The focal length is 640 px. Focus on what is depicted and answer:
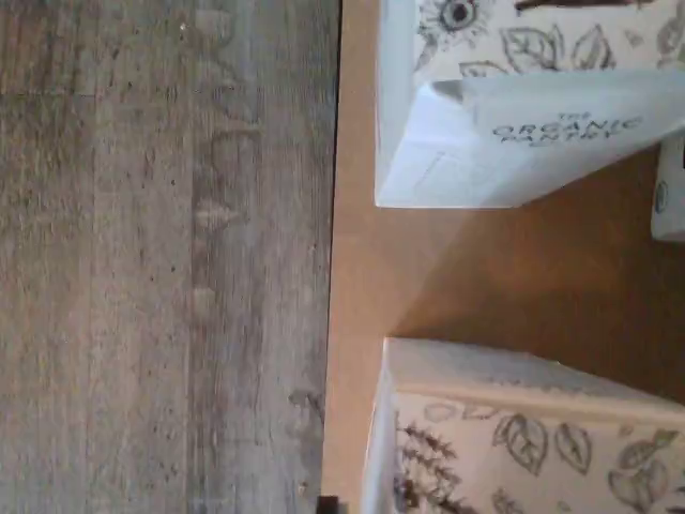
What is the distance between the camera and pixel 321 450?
14.39 inches

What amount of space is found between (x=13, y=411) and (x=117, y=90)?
0.617ft

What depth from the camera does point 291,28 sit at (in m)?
0.37

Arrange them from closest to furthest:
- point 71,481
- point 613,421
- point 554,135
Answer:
point 613,421
point 554,135
point 71,481

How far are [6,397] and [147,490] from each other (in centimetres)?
9.3

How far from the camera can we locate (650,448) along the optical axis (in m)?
0.11

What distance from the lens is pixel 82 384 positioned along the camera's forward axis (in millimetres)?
362

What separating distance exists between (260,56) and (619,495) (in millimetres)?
321

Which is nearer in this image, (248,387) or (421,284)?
(421,284)

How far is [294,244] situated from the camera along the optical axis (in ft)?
1.21

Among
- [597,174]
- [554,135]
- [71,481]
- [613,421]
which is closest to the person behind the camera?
[613,421]

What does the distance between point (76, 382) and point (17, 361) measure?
0.114 ft

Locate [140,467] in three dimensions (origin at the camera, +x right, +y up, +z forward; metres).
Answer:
(-0.118, -0.110, 0.362)

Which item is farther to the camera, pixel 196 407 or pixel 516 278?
pixel 196 407

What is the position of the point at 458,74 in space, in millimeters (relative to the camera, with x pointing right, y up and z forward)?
(19, 34, 114)

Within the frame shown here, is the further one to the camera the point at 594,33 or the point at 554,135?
the point at 554,135

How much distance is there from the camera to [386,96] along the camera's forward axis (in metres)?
0.20

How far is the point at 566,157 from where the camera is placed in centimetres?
16.0

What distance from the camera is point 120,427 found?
36.2cm

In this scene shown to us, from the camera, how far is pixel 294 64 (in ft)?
1.22

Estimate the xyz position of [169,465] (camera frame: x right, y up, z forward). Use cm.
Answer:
(-10.2, -11.0, 36.2)

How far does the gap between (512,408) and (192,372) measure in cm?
28.0

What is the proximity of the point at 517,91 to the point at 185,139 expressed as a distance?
28.3 cm
